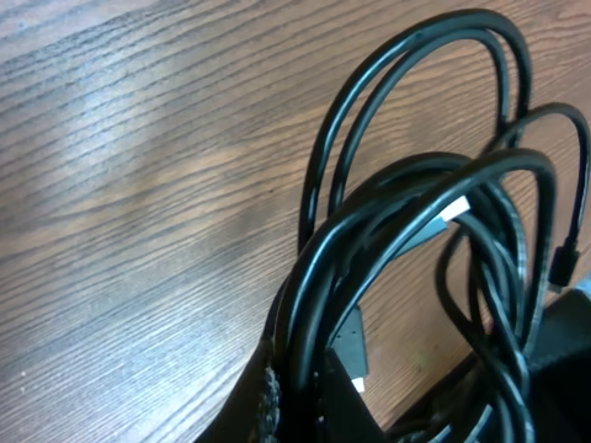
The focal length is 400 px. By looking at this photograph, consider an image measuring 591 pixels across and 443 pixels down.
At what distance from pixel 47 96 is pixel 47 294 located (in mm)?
121

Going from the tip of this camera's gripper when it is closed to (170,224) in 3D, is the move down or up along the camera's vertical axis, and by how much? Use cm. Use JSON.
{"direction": "up", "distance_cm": 3.2}

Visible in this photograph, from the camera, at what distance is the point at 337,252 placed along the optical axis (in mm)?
88

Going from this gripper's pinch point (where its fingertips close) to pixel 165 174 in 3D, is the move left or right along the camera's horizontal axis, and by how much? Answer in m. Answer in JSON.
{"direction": "left", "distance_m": 0.090}

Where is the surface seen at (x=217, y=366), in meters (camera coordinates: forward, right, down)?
(0.325, -0.063, 0.117)

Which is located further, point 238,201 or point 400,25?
point 400,25

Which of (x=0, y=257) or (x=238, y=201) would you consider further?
(x=238, y=201)

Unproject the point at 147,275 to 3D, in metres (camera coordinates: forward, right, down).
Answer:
(0.283, -0.104, 0.038)

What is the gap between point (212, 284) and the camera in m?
0.31

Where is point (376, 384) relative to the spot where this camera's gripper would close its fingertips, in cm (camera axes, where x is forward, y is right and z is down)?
(33.8, 8.7, 14.4)

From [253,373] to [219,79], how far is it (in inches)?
9.80

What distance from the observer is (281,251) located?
0.34 m

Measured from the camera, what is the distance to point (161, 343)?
0.976ft

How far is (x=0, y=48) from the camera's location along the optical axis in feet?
0.72

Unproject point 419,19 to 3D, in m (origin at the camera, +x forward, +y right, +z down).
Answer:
(0.369, 0.116, -0.189)

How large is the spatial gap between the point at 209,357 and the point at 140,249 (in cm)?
10.6

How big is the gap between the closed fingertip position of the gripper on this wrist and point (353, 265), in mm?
28

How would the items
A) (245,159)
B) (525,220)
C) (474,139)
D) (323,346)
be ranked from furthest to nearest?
(525,220), (474,139), (245,159), (323,346)

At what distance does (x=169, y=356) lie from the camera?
303 mm

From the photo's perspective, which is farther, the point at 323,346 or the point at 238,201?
the point at 238,201

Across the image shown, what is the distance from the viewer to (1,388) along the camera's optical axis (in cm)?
24.9

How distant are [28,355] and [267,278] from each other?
0.17 meters

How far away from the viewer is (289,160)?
12.80 inches

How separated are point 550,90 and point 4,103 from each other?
0.58 meters

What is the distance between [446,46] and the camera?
39.4 cm

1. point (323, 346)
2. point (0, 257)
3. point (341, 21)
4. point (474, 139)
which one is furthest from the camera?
point (474, 139)

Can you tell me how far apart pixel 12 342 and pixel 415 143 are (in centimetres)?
36.2
